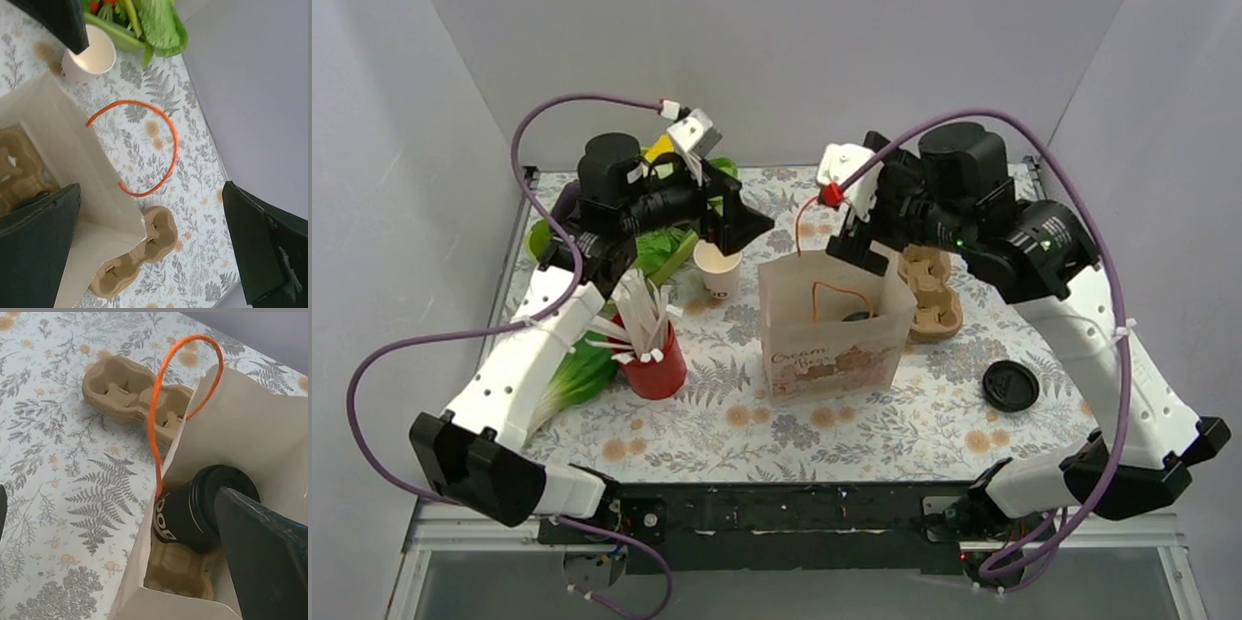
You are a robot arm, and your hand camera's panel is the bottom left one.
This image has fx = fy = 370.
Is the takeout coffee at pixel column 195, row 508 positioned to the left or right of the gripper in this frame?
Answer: It's right for the takeout coffee at pixel column 195, row 508.
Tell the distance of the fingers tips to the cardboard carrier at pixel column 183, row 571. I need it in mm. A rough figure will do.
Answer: Approximately 337 mm.
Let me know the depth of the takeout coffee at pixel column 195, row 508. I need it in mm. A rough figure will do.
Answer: About 394 mm from the camera.
